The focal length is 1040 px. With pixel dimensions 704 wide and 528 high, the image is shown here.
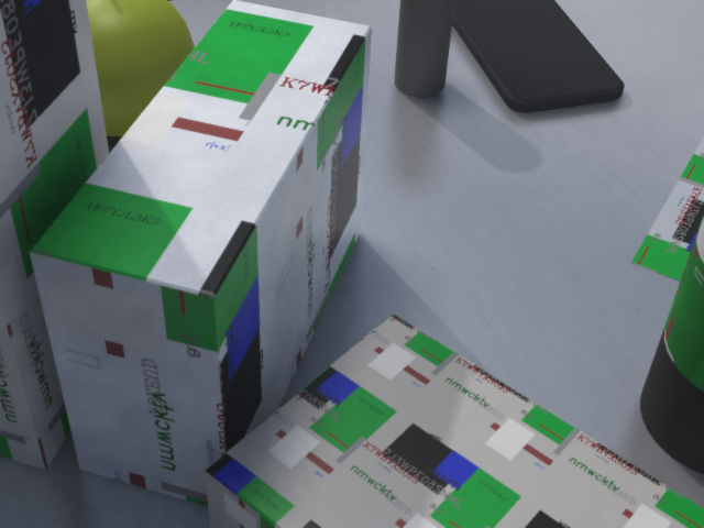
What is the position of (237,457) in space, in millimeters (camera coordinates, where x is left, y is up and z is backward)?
(38, -63, -341)

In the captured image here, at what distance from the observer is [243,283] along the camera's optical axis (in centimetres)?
32.1

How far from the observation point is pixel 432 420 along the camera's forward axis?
0.35m

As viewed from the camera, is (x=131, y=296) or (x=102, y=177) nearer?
(x=131, y=296)

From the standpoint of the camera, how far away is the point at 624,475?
1.120ft

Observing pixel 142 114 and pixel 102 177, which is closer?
pixel 102 177

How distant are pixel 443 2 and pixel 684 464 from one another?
0.26 m

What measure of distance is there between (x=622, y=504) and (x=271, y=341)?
0.13 meters

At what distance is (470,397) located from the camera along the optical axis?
1.192 feet

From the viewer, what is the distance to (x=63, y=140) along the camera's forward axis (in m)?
0.34

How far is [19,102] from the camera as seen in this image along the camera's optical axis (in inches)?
11.99

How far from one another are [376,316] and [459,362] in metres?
0.08

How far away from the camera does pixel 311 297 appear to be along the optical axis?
1.366 feet

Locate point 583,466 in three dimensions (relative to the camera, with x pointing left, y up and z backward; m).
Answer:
(-0.076, -0.067, -0.343)

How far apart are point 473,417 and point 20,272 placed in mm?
157

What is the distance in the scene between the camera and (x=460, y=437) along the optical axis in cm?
35.0

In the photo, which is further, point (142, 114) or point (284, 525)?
point (142, 114)
